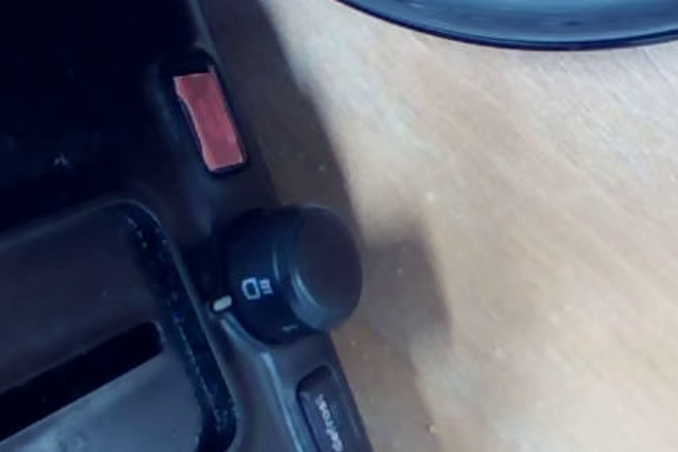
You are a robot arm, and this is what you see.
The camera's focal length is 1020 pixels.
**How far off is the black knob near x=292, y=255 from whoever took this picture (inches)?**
10.5in

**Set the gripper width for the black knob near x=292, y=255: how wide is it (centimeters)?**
3.9cm

